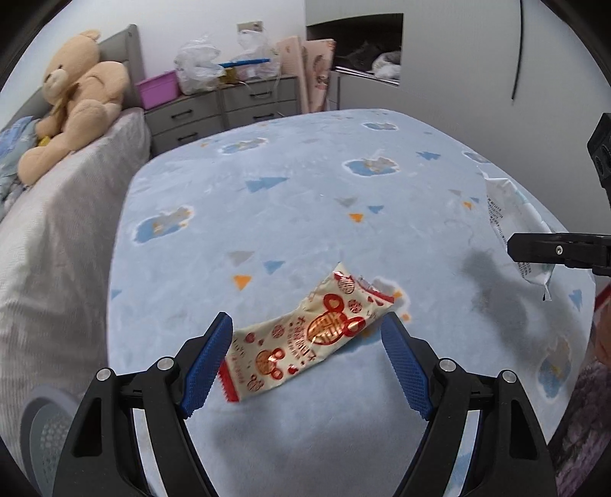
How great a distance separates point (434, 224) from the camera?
0.233m

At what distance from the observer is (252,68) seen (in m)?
0.990

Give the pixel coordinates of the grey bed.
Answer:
[49,237]

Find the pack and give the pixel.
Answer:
(511, 225)

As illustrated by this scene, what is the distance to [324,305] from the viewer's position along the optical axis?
149mm

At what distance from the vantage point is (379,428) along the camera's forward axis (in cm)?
11.6

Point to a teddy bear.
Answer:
(72, 99)

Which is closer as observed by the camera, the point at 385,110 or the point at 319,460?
the point at 319,460

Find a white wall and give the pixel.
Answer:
(477, 68)

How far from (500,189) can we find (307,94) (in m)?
1.539

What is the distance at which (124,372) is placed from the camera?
13.2 centimetres

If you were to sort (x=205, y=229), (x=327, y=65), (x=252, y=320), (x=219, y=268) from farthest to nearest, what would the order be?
(x=327, y=65) → (x=205, y=229) → (x=219, y=268) → (x=252, y=320)

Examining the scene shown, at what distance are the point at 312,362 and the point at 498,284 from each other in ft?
0.651

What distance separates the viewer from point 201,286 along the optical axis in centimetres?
18.7

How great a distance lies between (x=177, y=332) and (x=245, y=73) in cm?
145.1

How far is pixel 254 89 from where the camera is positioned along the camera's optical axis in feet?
3.467

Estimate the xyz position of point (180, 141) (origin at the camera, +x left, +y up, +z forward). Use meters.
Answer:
(0.747, 0.706, 1.107)

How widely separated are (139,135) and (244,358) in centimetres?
123.9

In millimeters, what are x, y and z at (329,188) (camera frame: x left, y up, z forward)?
(-27, 87, 274)

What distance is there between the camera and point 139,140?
2.660 ft

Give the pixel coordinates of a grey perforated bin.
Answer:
(46, 435)

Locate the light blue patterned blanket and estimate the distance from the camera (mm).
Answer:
[306, 198], 260 mm

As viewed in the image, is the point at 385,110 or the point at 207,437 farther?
the point at 385,110
